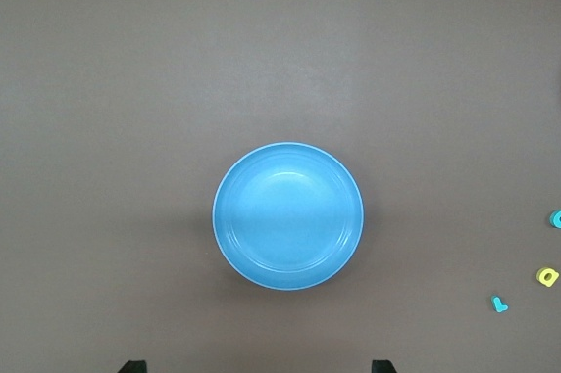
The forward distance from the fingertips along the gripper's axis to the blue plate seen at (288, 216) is 14.1 inches.
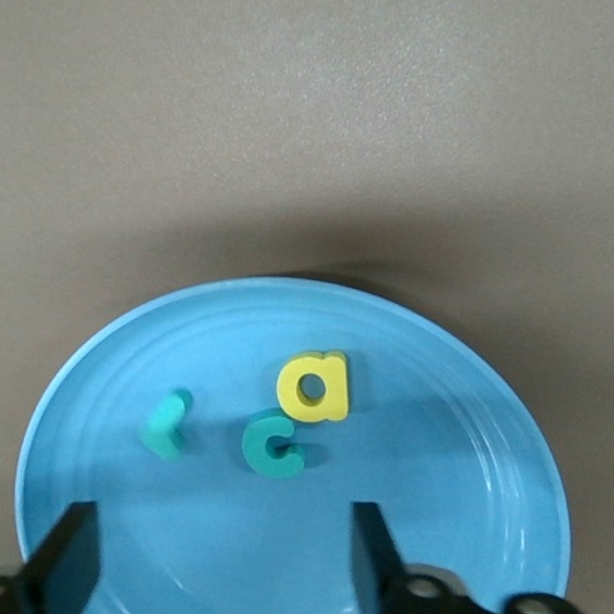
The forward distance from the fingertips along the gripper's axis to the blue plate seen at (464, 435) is 1.5 inches.
